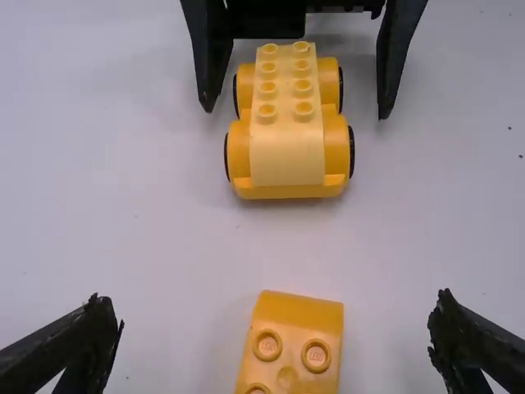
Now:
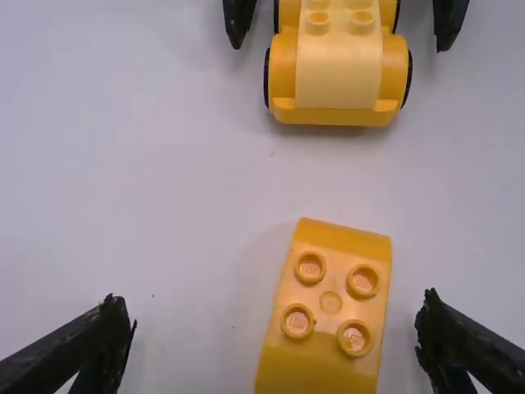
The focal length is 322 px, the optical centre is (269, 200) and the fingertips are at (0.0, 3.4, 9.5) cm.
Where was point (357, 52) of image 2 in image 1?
[301, 137]
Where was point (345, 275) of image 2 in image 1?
[300, 350]
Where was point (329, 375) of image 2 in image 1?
out of view
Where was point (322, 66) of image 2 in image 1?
[273, 151]
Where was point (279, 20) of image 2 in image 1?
[238, 103]
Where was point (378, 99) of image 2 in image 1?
[326, 174]
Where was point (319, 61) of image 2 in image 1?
[269, 148]
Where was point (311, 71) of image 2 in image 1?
[262, 156]
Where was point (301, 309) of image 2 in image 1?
[260, 388]
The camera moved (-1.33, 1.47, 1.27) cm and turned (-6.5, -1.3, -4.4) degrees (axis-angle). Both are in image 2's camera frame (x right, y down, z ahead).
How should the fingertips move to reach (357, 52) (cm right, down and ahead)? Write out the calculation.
In image 1: (301, 137)
Lens distortion: small
With the camera's turn undone = (301, 137) rotated by (6.5, 1.3, 4.4) degrees = (316, 101)
Disparity in y = 101 - 52 = 49 px
Pixels from centre = 101 - 200 = -99 px
Depth = (focal length * move down - pixels from centre * move ahead) / disparity = (322 * 1.47 - (-99) * 1.27) / 49 = (473.34 - (-125.73)) / 49 = 599.07 / 49 = 12.2 cm
Right of the camera = (x - centre x) * depth / focal length = (357 - 269) * 12.2 / 322 = 3.3 cm
Down from the camera = (y - centre y) * depth / focal length = (52 - 200) * 12.2 / 322 = -5.6 cm
From the fingertips = (right, down, depth) - fingertips = (3.3, -5.6, 12.2) - (0.0, 3.4, 9.5) = (3.3, -9.0, 2.7) cm
Would closing now pinch that exact spot? no
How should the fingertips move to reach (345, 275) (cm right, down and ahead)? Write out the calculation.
In image 1: (300, 350)
Lens distortion: small
With the camera's turn undone = (300, 350) rotated by (6.5, 1.3, 4.4) degrees = (296, 310)
Disparity in x = 296 - 345 = -49 px
Pixels from centre = 296 - 269 = 27 px
Depth = (focal length * move right - pixels from centre * move ahead) / disparity = (322 * (-1.33) - 27 * 1.27) / (-49) = (-428.26 - 34.29) / (-49) = -462.55 / (-49) = 9.4 cm
Right of the camera = (x - centre x) * depth / focal length = (345 - 269) * 9.4 / 322 = 2.2 cm
Down from the camera = (y - centre y) * depth / focal length = (275 - 200) * 9.4 / 322 = 2.2 cm
From the fingertips = (right, down, depth) - fingertips = (2.2, 2.2, 9.4) - (0.0, 3.4, 9.5) = (2.2, -1.2, -0.1) cm
Would closing now pinch that exact spot? maybe
